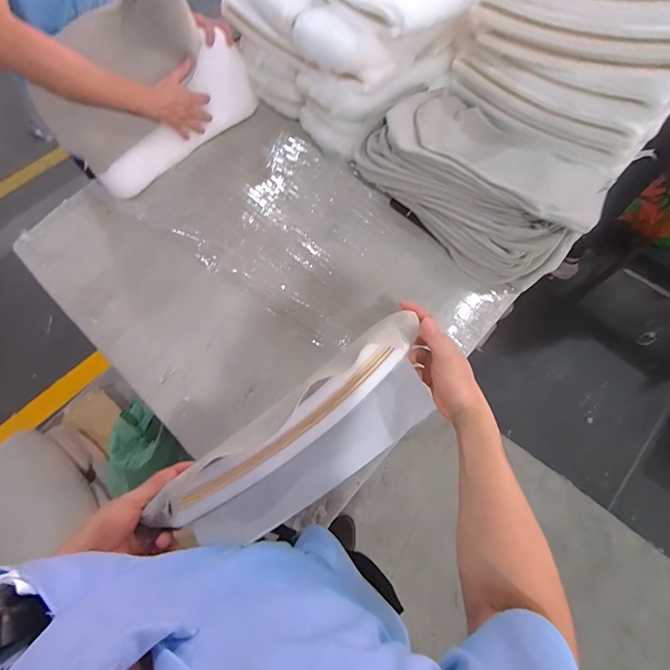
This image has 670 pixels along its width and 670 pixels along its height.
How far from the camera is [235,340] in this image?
79.3 centimetres

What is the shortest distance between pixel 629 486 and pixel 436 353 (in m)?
1.354

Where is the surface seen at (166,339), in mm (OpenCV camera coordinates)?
(-355, 10, 798)

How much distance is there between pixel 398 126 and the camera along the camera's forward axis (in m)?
0.813

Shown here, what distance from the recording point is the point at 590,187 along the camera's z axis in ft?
2.528

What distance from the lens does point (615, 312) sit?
5.348 feet

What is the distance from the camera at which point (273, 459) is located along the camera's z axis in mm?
479

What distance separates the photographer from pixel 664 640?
1.100 m

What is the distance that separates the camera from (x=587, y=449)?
1.385 m

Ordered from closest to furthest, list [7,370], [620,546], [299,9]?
[299,9] → [620,546] → [7,370]

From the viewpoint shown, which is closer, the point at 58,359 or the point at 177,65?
the point at 177,65

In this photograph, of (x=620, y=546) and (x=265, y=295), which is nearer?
(x=265, y=295)

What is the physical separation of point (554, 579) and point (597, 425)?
1.308 meters

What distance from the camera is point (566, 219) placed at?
27.82 inches

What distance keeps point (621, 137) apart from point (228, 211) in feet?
2.894

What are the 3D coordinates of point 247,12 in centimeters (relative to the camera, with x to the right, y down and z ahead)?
(-20.6, -75.8, 88.9)

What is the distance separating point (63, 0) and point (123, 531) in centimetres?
97.5

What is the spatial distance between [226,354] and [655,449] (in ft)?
5.163

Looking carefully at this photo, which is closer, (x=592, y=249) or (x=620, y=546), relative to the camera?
(x=620, y=546)

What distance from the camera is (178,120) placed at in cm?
91.8

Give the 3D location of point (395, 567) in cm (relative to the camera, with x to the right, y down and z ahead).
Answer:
(19.8, 75.9, 123.3)

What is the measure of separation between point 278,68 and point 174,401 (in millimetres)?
837

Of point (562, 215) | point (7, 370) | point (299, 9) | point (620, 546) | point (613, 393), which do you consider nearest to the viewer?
point (562, 215)
